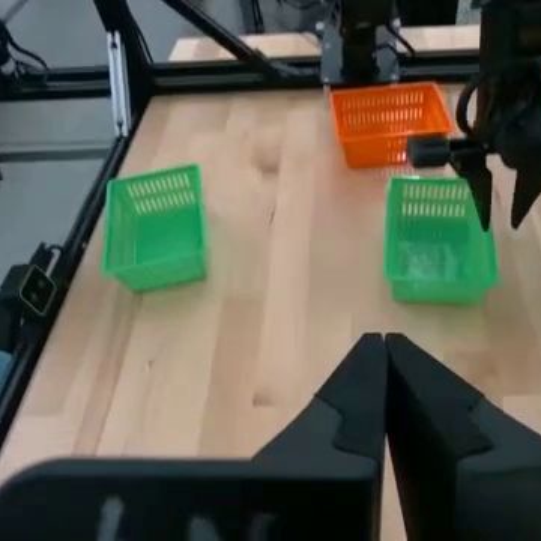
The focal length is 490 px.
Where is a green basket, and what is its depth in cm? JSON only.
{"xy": [163, 265], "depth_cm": 53.2}
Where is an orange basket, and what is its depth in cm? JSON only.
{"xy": [389, 113], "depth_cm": 73.4}
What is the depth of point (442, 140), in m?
0.45
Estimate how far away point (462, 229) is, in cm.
58.6
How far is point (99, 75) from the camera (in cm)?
82.6
